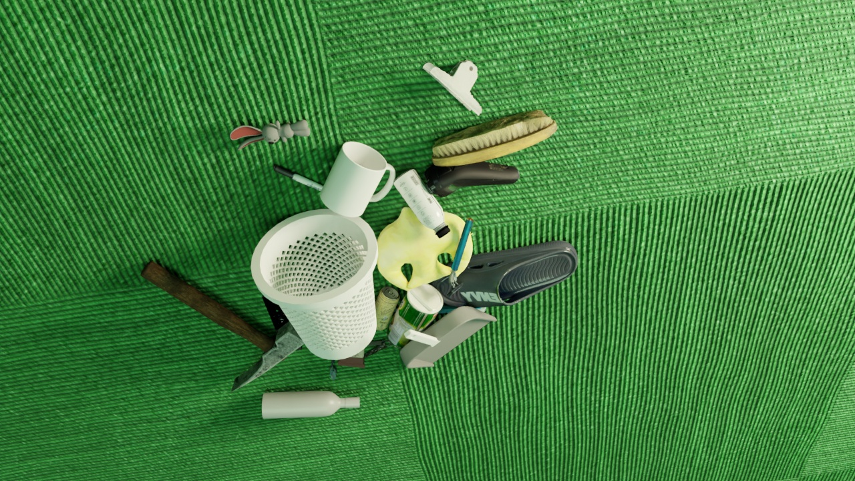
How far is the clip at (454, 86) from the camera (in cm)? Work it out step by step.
Edge pixels: (425, 63), (481, 113)
Real size across the view ≈ 10.8 cm
Size in pixels = sqrt((481 - 425)^2 + (113 - 63)^2) = 75 px
Focal length ≈ 610 px
Distance = focal length * real size / size in pixels = 610 * 10.8 / 75 = 87.8 cm
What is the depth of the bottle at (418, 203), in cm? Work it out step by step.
Edge pixels: (402, 174), (445, 234)
Real size across the view ≈ 11.7 cm
Size in pixels = sqrt((445 - 402)^2 + (234 - 174)^2) = 74 px
Distance = focal length * real size / size in pixels = 610 * 11.7 / 74 = 96.4 cm
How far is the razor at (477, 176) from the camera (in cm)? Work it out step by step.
Edge pixels: (425, 181), (519, 176)
Real size across the view ≈ 14.9 cm
Size in pixels = sqrt((519 - 425)^2 + (181 - 176)^2) = 94 px
Distance = focal length * real size / size in pixels = 610 * 14.9 / 94 = 96.7 cm
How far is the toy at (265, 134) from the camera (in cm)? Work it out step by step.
Edge pixels: (230, 139), (308, 125)
Real size across the view ≈ 11.7 cm
Size in pixels = sqrt((308 - 230)^2 + (139 - 125)^2) = 79 px
Distance = focal length * real size / size in pixels = 610 * 11.7 / 79 = 90.3 cm
